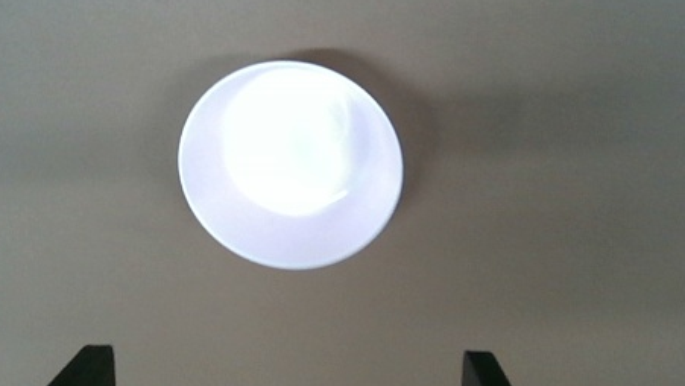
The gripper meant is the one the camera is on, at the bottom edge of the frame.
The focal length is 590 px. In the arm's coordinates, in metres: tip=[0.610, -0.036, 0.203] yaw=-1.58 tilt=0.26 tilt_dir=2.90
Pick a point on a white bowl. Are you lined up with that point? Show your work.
White bowl: pixel (289, 158)
Spot straight below the gripper: (328, 153)
Gap right in the image ≈ -0.023 m
Gap up in the image ≈ -0.003 m
Image right, in the arm's axes = (cos(yaw), sin(yaw)) = (cos(-1.58), sin(-1.58)) = (-0.009, -1.000)
Image up, in the arm's axes = (-sin(yaw), cos(yaw)) = (1.000, -0.009)
Move = gap right × image right + gap up × image up = -0.023 × (-0.009, -1.000) + (-0.003) × (1.000, -0.009) = (-0.003, 0.023) m
Target = tip + move = (0.610, -0.036) + (-0.003, 0.023) = (0.607, -0.013) m
Distance to move = √((-0.003)² + 0.023²) = 0.023 m
Lined up (within 0.02 m)? 0.023 ≥ 0.02, so no
